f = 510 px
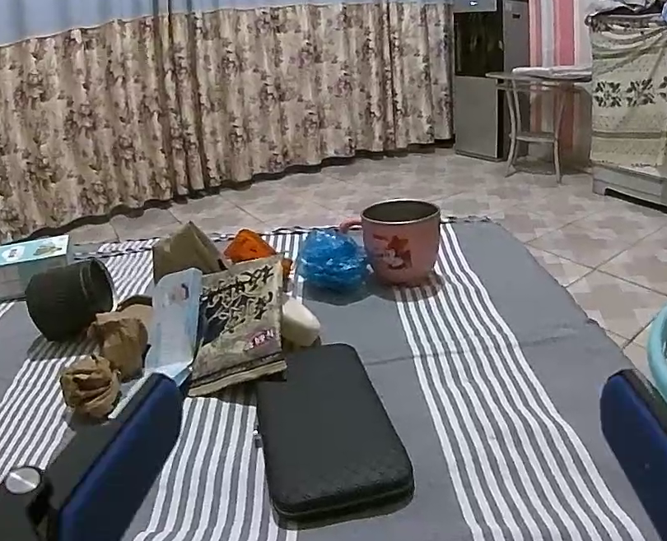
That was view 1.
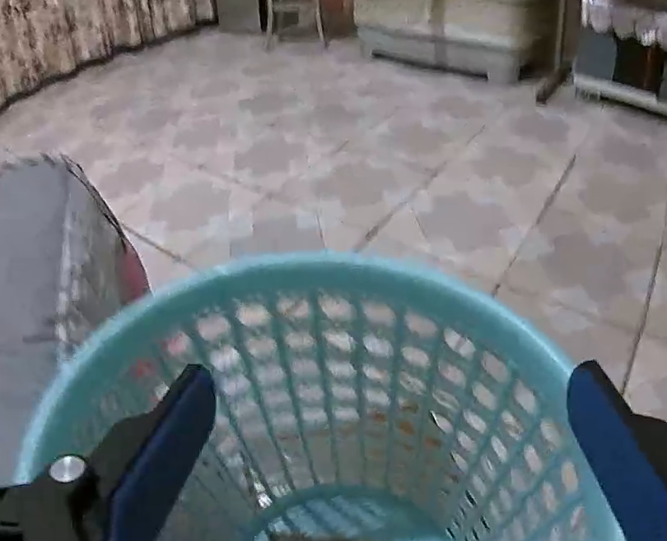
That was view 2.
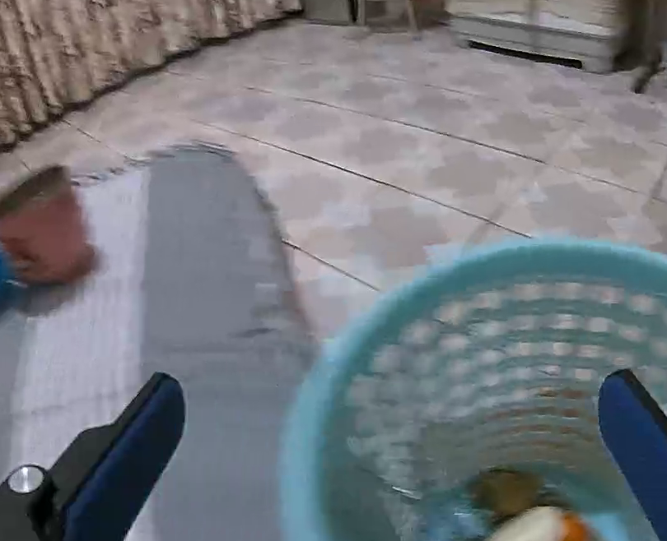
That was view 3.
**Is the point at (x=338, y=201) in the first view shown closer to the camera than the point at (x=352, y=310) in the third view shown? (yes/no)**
No.

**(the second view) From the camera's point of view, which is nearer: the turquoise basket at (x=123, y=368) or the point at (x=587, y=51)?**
turquoise basket at (x=123, y=368)

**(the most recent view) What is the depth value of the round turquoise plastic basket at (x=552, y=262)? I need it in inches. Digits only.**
10.3

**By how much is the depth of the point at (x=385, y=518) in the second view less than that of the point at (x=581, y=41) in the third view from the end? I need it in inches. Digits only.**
79.8

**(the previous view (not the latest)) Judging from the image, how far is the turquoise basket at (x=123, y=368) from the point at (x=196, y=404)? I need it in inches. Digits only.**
6.2

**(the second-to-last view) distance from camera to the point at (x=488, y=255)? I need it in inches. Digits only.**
40.8

